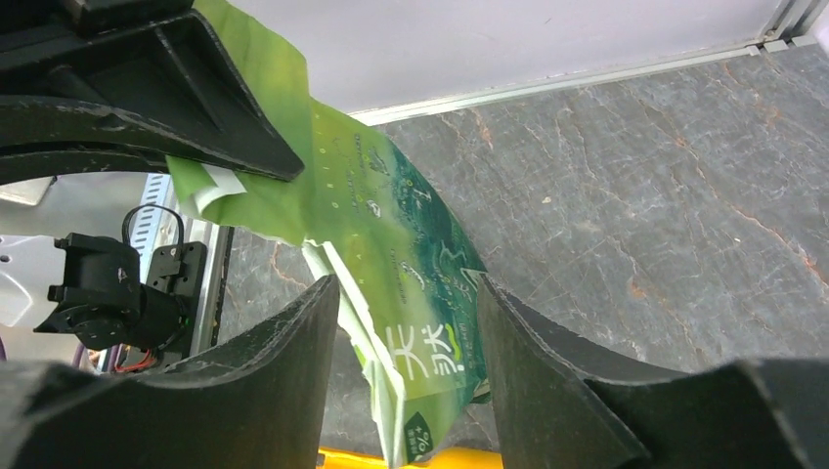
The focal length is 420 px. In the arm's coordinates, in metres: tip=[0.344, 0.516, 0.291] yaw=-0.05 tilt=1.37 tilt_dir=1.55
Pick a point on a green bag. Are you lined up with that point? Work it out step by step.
Green bag: pixel (361, 210)
Where the gripper would land if lowered vertically: (440, 352)
Error right in the picture ~ -0.042 m
Error up in the picture ~ 0.081 m
Picture right, in the arm's axes = (cos(yaw), sin(yaw)) = (cos(-0.05), sin(-0.05)) = (0.999, -0.050)
Picture up, in the arm's axes = (-sin(yaw), cos(yaw)) = (0.050, 0.999)
Move = error right * picture right + error up * picture up = -0.042 * (0.999, -0.050) + 0.081 * (0.050, 0.999) = (-0.038, 0.083) m
Goal = tip + move = (0.344, 0.516) + (-0.038, 0.083) = (0.306, 0.599) m
Distance to move = sqrt((-0.038)**2 + 0.083**2) = 0.091 m
Lined up (within 0.02 m)? 0.091 >= 0.02, so no
